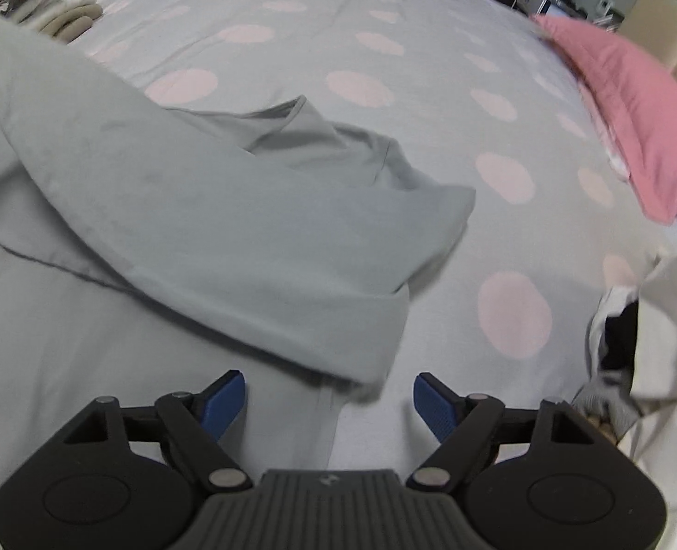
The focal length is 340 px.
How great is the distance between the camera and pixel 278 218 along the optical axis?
0.22 metres

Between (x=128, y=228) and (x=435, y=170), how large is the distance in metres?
0.25

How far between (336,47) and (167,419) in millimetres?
451

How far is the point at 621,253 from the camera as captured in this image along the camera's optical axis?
1.029ft

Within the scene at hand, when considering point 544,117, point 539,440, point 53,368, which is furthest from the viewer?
point 544,117

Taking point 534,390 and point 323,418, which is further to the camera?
point 534,390

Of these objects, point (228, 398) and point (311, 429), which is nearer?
point (228, 398)

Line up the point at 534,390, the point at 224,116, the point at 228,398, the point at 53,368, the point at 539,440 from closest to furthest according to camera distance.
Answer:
the point at 539,440, the point at 228,398, the point at 53,368, the point at 534,390, the point at 224,116

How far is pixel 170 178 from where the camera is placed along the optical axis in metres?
0.21

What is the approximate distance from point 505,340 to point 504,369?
2.1cm

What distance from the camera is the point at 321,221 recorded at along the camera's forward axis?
22.5 cm

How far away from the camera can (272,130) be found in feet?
0.84

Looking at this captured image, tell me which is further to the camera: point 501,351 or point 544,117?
point 544,117

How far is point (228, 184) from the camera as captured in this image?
0.737ft

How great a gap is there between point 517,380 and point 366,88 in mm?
314

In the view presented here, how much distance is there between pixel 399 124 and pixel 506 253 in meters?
0.16

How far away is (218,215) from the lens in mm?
212

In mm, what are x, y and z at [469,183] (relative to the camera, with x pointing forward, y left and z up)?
(291, -118, 83)

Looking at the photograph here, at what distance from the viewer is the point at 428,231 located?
0.751ft

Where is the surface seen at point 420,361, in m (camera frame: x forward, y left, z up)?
(0.200, -0.050, -0.051)

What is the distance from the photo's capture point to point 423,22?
51.5 cm

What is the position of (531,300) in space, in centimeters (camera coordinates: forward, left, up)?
(24.2, -15.1, -1.8)

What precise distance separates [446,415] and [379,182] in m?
0.19
